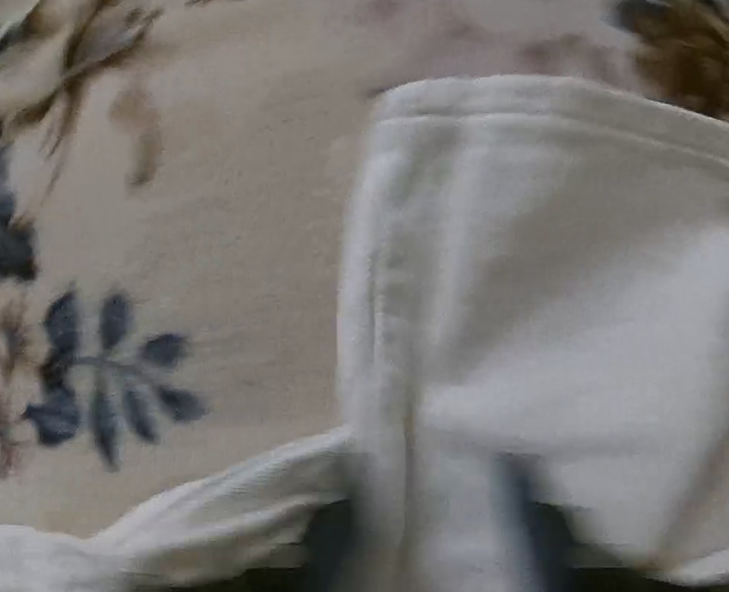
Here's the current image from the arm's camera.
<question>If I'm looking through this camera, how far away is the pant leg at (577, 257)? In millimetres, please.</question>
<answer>About 96 mm.</answer>
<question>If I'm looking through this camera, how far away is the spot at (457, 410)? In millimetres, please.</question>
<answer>About 93 mm.</answer>
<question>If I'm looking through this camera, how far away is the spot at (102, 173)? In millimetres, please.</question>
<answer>About 123 mm.</answer>
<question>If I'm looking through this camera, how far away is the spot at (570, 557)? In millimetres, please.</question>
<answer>About 72 mm.</answer>
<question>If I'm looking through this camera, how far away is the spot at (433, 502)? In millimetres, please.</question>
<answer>About 89 mm.</answer>
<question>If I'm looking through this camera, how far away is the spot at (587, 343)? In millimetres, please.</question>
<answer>About 92 mm.</answer>
